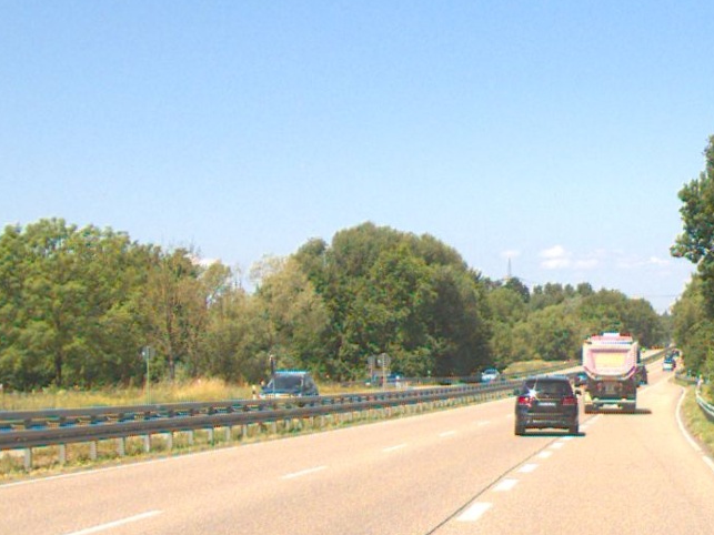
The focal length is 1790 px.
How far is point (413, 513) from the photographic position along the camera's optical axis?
21438mm

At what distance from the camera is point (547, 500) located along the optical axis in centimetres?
2388

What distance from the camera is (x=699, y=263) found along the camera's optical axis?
77.0m

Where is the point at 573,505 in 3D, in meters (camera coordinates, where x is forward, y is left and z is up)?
(22.83, -2.75, -2.91)

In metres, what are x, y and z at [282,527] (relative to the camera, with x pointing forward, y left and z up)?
(19.76, 0.80, -2.70)

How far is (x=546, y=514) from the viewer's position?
21.4 m

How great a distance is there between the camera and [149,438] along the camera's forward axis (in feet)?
137

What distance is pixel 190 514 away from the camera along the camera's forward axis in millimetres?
21521

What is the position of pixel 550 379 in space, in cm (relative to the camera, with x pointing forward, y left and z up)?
(5261, -564, -312)

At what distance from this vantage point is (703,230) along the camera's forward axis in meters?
78.6

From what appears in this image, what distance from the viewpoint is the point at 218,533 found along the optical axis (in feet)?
62.0

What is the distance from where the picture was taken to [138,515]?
70.3ft
